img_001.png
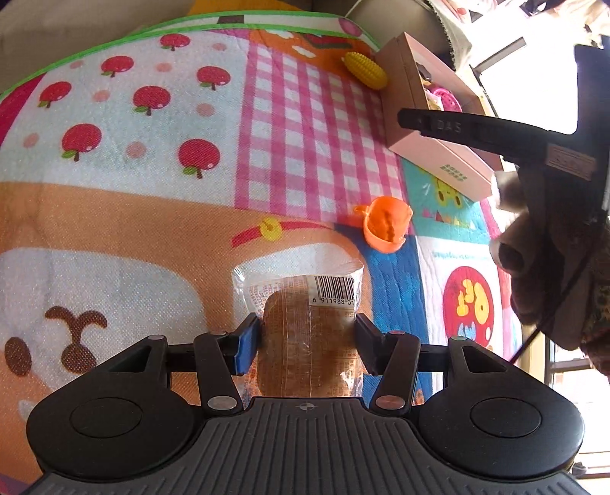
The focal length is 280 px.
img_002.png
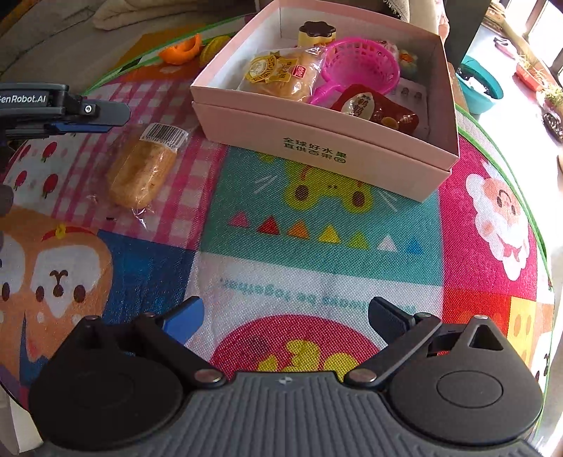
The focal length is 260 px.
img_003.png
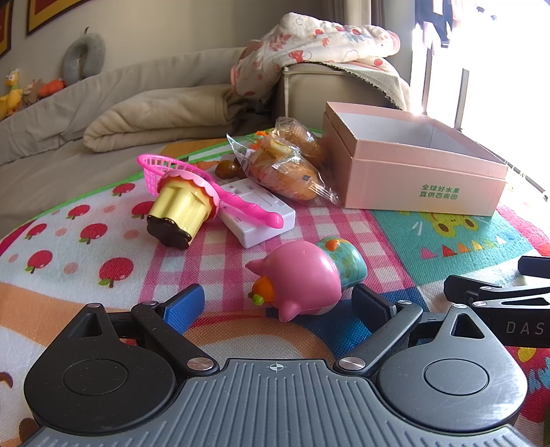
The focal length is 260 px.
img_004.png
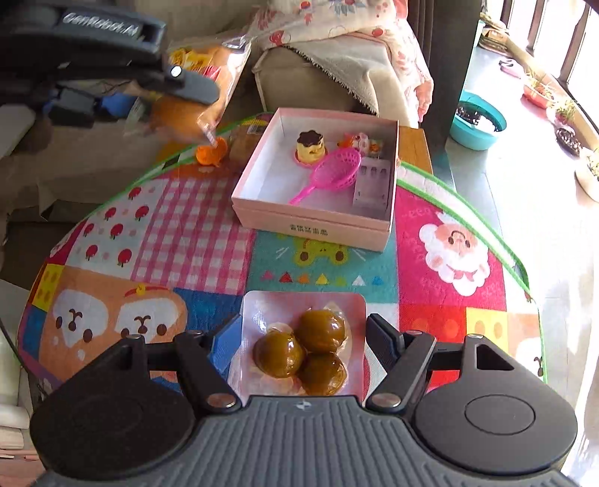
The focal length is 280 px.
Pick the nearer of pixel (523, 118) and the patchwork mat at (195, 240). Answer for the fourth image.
That's the patchwork mat at (195, 240).
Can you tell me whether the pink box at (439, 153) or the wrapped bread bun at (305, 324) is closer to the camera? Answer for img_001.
The wrapped bread bun.
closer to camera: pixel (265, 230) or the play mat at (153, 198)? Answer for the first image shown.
Pretty sure it's the play mat at (153, 198).
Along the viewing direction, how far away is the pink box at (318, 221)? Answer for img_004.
Approximately 13 in.
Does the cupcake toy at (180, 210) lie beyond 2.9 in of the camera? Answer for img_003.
yes
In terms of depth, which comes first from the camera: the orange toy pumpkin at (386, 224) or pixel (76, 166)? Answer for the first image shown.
Pixel (76, 166).
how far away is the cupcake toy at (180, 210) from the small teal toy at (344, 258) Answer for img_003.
4 in or so.
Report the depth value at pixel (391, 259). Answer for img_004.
It's 14 in away.
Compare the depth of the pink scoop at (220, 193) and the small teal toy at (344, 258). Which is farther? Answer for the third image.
The pink scoop lies farther out.
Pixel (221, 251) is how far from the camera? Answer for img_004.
15 in from the camera.
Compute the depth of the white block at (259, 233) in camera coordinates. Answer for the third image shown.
8 in.
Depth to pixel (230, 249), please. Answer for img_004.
Pixel (230, 249) sits about 15 in away.
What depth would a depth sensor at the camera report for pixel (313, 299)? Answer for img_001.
It's 5 in away.
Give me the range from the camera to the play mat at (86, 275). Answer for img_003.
6 in or so.
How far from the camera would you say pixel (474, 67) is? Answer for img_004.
Around 61 in.
